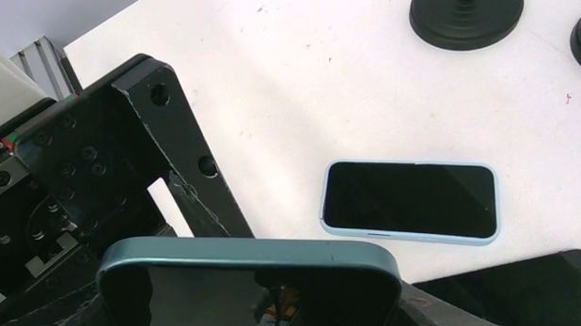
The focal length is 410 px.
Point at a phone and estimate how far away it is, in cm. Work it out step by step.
Position in the image: (399, 200)
Edge pixels: (323, 199), (499, 205)
Size in pixels = √((499 - 323)² + (205 - 199)²) = 176 px
Real size ≈ 15.2 cm
Depth = focal length × real size / size in pixels = 410 × 15.2 / 176 = 35.4 cm
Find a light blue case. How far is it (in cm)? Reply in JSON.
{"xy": [471, 241], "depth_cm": 34.5}
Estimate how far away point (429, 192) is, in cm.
36.8
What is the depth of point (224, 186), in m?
0.161
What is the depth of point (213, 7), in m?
0.557
